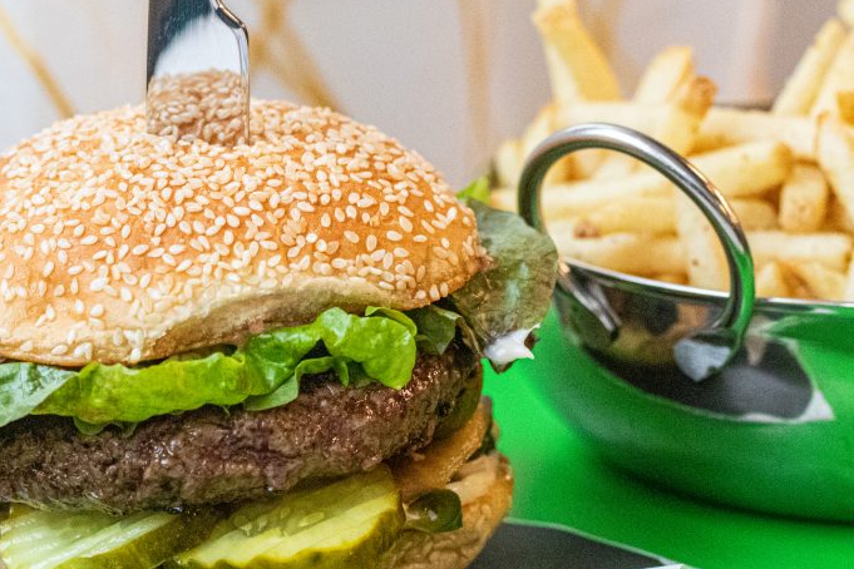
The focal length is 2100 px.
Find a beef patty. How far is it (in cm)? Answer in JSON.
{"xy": [208, 444], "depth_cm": 39.7}
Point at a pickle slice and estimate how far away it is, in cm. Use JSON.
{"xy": [307, 530], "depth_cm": 40.3}
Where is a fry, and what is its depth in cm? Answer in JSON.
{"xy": [716, 166], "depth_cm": 49.6}
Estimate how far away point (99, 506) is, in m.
0.40
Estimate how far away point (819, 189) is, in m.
0.49
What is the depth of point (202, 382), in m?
0.40
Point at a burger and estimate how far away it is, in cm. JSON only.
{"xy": [211, 354], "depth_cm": 40.5}
